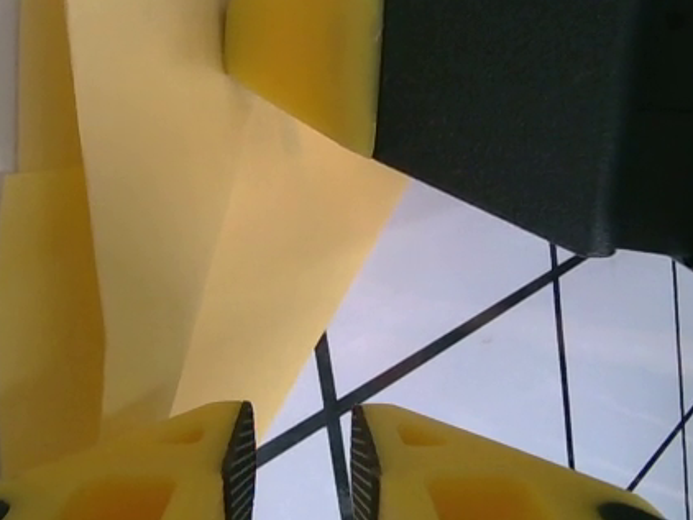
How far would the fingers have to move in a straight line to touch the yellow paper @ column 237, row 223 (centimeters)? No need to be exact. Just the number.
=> 4
